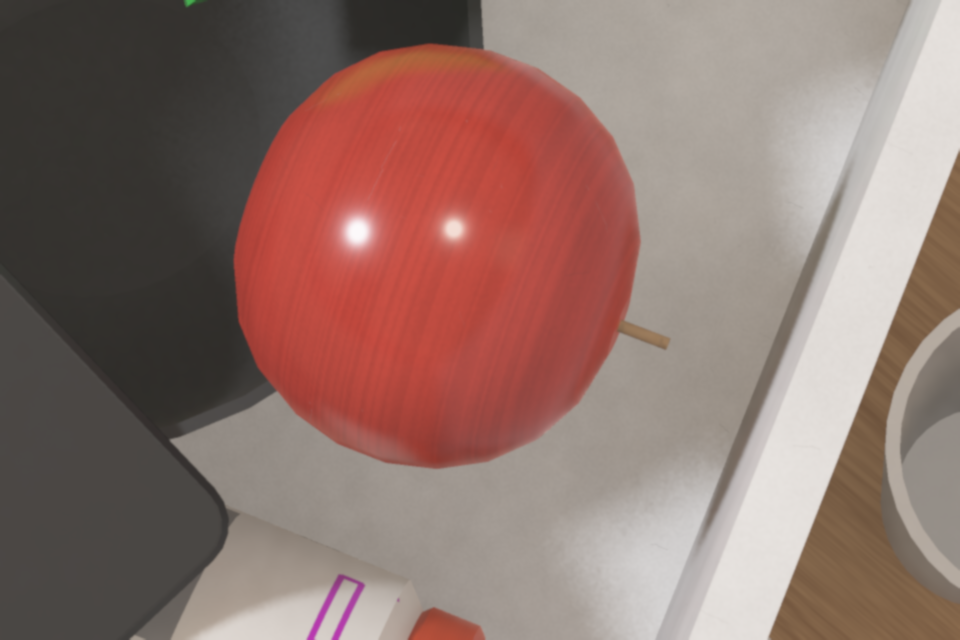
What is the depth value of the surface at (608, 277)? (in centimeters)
65.5cm.
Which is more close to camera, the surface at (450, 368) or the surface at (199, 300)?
The surface at (450, 368).
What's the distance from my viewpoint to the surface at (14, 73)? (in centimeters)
79.0cm.
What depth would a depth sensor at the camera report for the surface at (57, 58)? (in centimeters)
79.1cm.
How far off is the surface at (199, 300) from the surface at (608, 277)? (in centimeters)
14.0cm.
